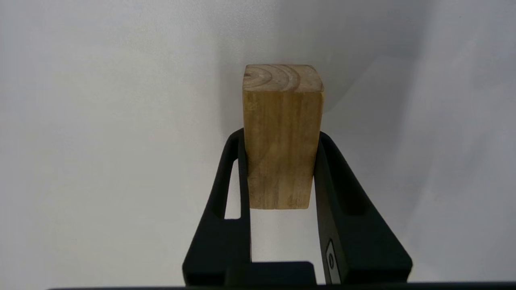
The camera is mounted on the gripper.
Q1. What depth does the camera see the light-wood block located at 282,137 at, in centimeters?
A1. around 10.3 centimeters

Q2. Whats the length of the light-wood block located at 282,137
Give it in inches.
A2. around 2.6 inches

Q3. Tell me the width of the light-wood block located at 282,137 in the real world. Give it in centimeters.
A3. around 2.9 centimeters

